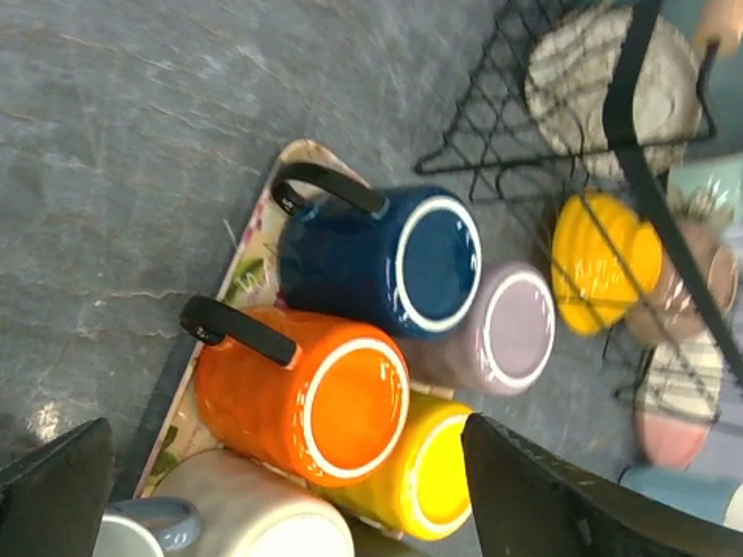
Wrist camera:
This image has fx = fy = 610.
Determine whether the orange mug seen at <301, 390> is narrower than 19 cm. yes
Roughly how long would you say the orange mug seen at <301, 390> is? about 11.4 cm
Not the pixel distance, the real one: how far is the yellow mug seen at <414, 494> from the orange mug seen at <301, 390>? about 10.2 cm
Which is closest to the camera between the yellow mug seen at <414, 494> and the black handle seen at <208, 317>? the black handle
